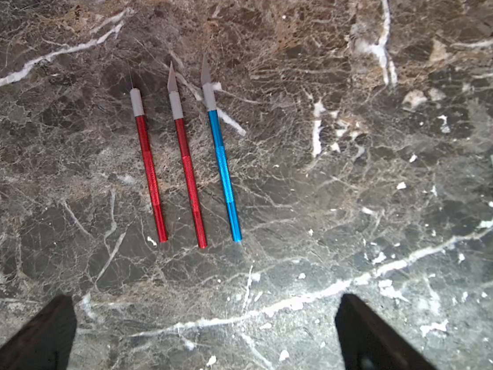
Operator: Side offset from my fingertips to the blue carving knife at (226,177)? Use mm. Use a full sentence.
Robot: Lining my fingers up with the blue carving knife at (226,177) takes a sideways move of 17 millimetres right.
Operator: how far forward must the claw go to be level with the blue carving knife at (226,177)
Use mm. Use a full sentence.
Robot: The axial distance from the jaws to the blue carving knife at (226,177) is 128 millimetres.
